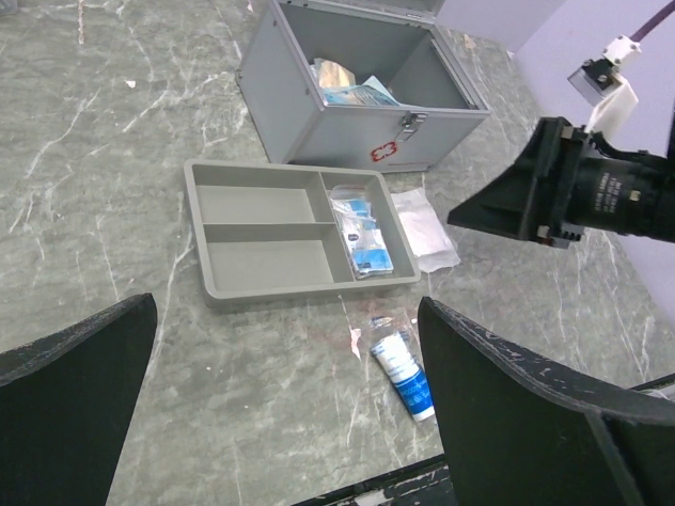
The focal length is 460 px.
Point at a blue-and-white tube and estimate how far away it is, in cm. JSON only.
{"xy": [391, 353], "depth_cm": 43.9}
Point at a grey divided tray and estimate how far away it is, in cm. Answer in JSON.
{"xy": [269, 241], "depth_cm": 47.2}
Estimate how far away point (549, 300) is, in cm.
62.5
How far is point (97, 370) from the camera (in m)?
0.11
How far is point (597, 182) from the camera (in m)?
0.35
